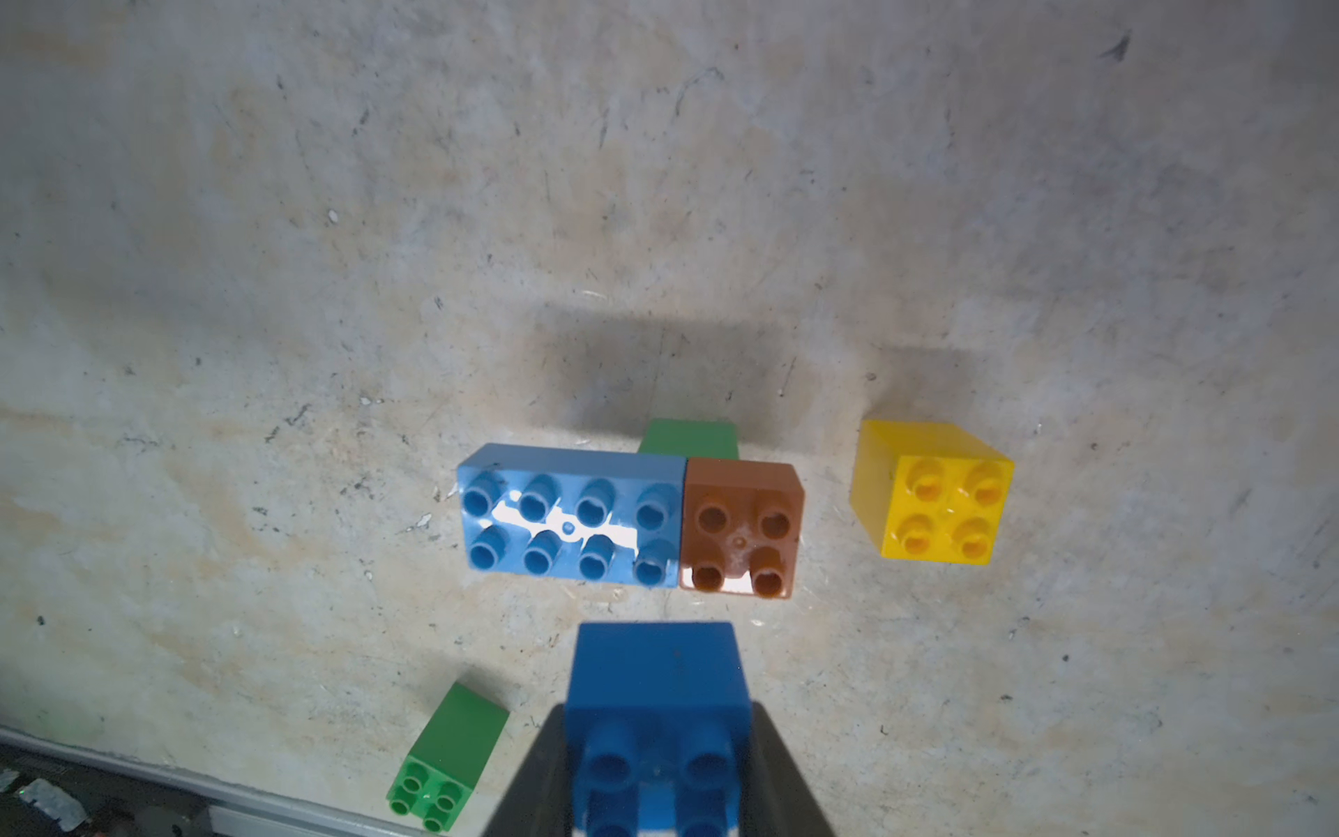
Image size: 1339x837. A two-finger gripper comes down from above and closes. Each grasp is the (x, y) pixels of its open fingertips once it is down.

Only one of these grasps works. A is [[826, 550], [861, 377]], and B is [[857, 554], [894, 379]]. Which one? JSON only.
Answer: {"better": "B", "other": "blocked"}

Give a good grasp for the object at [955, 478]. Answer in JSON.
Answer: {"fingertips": [[831, 460], [997, 441]]}

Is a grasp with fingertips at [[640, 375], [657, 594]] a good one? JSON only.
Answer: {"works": true}

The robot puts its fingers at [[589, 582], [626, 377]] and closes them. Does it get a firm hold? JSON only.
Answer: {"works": true}

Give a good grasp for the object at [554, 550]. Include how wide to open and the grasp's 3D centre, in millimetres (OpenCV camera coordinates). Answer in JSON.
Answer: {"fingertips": [[600, 584], [697, 382]], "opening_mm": 77, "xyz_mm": [-6, 15, 156]}

